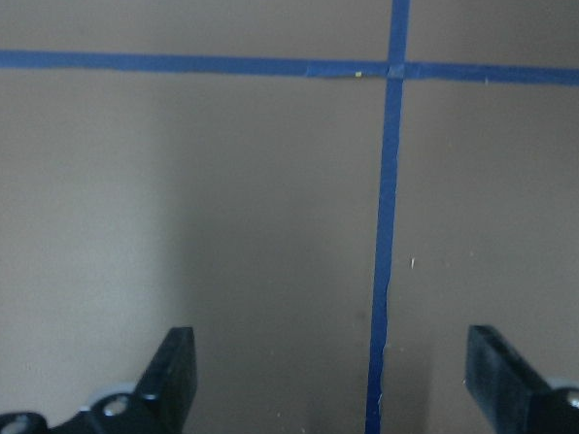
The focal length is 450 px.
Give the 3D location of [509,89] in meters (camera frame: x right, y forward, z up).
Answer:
(0.127, 0.261, 0.074)

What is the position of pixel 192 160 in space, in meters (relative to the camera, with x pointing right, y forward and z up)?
(-0.056, 0.263, 0.032)

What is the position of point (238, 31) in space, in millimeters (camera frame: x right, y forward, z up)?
(-28, 255, 104)

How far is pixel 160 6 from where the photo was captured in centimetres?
25.3

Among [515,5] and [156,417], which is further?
[515,5]

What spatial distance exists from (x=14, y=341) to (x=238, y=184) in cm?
16.6

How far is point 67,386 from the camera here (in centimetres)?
28.0

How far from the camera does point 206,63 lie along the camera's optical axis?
0.841 ft

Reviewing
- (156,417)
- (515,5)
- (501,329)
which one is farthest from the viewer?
(501,329)

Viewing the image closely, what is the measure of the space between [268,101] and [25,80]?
0.14 metres

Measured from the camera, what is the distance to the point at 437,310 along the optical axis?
0.28m

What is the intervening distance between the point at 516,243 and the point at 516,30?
124 mm

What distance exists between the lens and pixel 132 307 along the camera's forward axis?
0.27 metres

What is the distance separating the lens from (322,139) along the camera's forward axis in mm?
263

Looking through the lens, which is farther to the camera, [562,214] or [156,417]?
[562,214]

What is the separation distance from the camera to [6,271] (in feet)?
0.89

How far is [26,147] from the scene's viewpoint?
261mm

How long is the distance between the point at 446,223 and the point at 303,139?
0.10 m

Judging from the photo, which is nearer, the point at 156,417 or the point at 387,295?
the point at 156,417

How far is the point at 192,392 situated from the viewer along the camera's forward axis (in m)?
0.14

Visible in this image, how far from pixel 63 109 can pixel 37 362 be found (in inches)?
6.03

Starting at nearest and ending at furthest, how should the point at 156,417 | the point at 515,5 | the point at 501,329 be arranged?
the point at 156,417
the point at 515,5
the point at 501,329

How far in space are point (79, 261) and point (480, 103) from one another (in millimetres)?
252
